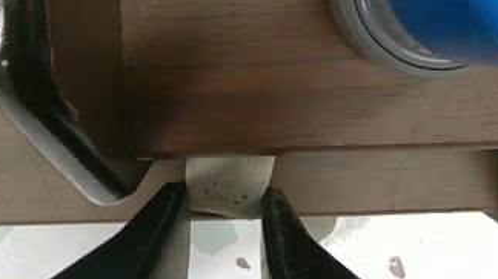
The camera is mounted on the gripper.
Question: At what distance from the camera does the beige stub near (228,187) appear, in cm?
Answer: The beige stub near (228,187) sits about 14.0 cm away.

